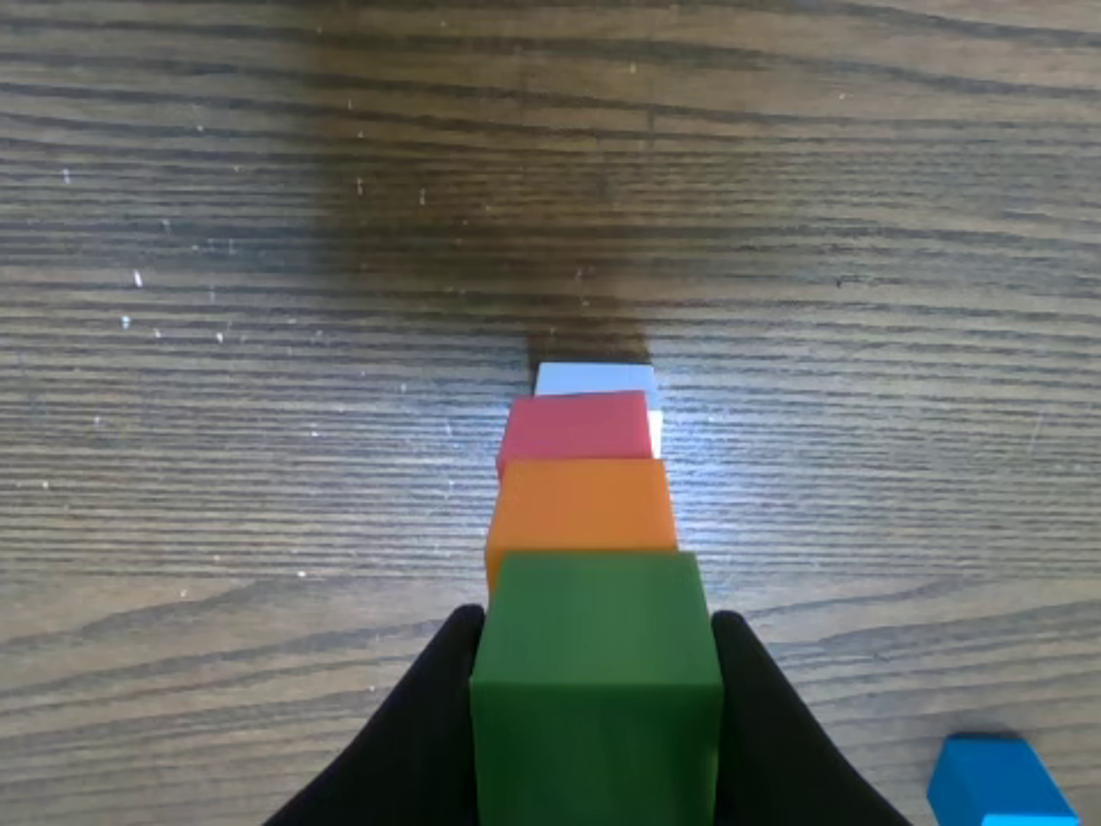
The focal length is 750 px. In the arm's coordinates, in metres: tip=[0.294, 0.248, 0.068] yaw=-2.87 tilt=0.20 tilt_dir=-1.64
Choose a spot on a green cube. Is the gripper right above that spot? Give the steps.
Green cube: at (595, 666)
Where the gripper would land: (600, 643)
Error right in the image ≈ 0.000 m
Error up in the image ≈ 0.009 m (as if seen from straight overhead; perspective puts the point's pixel below the landing spot)
Image right, in the arm's axes = (cos(yaw), sin(yaw)) = (cos(-2.87), sin(-2.87)) = (-0.963, -0.268)
Image up, in the arm's axes = (-sin(yaw), cos(yaw)) = (0.268, -0.963)
Move = error right · image right + error up · image up = 0.000 · (-0.963, -0.268) + 0.009 · (0.268, -0.963) = (0.002, -0.009) m
Goal = tip + move = (0.294, 0.248) + (0.002, -0.009) = (0.296, 0.239) m
Distance to move = √(0.002² + (-0.009)²) = 0.009 m
Lined up (within 0.02 m)? 0.009 < 0.02, so yes
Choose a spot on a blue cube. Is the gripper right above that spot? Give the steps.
Blue cube: at (1001, 778)
Where the gripper would land: (600, 643)
Error right in the image ≈ 0.108 m
Error up in the image ≈ -0.114 m
Image right, in the arm's axes = (cos(yaw), sin(yaw)) = (cos(-2.87), sin(-2.87)) = (-0.963, -0.268)
Image up, in the arm's axes = (-sin(yaw), cos(yaw)) = (0.268, -0.963)
Move = error right · image right + error up · image up = 0.108 · (-0.963, -0.268) + (-0.114) · (0.268, -0.963) = (-0.135, 0.081) m
Goal = tip + move = (0.294, 0.248) + (-0.135, 0.081) = (0.159, 0.329) m
Distance to move = √((-0.135)² + 0.081²) = 0.157 m
Lined up (within 0.02 m)? 0.157 ≥ 0.02, so no
